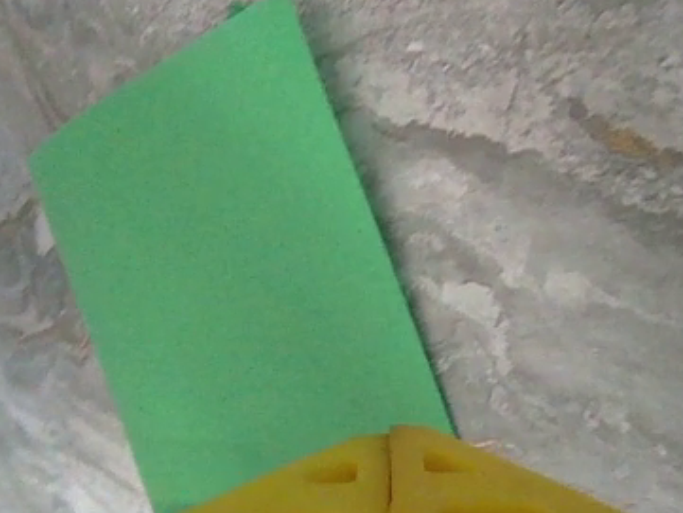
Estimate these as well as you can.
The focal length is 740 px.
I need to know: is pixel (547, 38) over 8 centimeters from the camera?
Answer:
Yes.
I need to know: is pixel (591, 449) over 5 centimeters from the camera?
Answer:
Yes.
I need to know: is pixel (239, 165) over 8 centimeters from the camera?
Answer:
Yes.
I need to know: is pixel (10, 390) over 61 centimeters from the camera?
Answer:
No.
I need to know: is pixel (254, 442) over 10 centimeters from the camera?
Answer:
Yes.
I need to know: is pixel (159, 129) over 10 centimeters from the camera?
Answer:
Yes.
